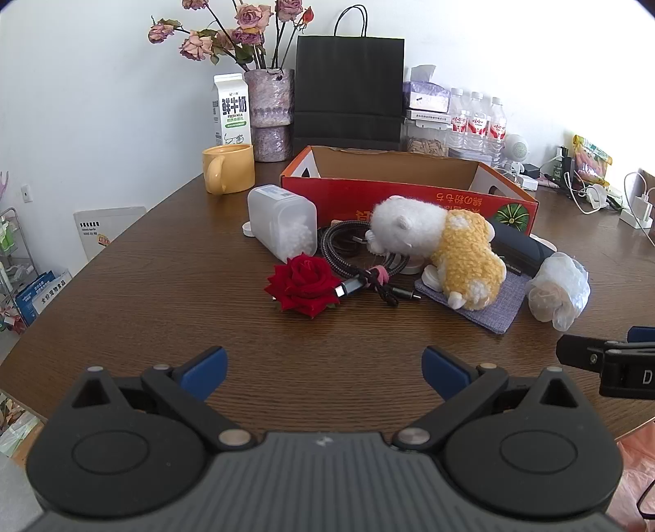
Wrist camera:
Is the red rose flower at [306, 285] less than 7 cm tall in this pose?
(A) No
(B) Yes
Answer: (B)
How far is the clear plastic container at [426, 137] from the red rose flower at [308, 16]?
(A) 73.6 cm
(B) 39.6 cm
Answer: (B)
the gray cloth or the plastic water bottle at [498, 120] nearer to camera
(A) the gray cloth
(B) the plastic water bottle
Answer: (A)
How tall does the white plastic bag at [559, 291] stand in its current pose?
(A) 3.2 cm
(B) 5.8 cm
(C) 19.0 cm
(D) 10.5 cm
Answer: (B)
